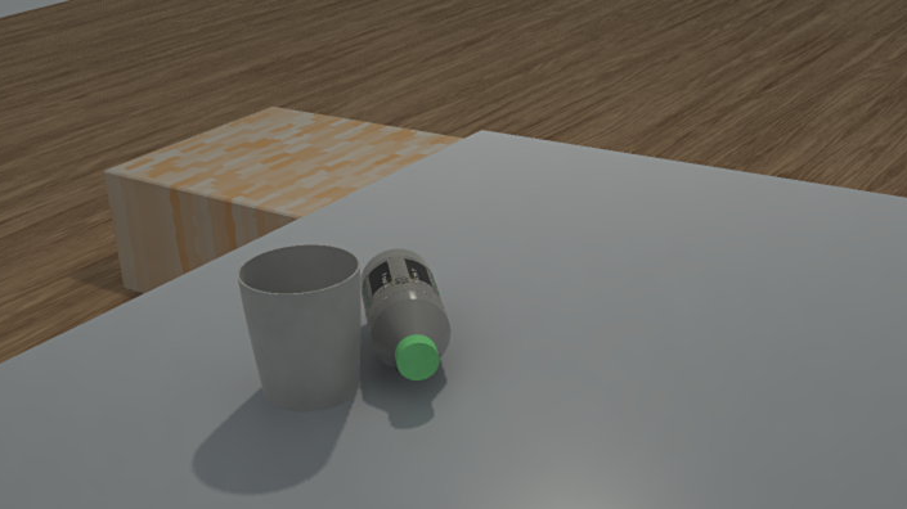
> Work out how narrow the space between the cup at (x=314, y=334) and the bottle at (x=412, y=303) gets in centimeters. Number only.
0.9
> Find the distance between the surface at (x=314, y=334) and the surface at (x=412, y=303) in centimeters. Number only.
8.6
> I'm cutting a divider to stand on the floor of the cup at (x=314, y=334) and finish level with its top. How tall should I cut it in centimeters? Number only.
9.3
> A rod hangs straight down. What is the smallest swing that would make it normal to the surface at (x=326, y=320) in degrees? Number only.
86
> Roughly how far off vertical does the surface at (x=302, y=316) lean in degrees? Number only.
4
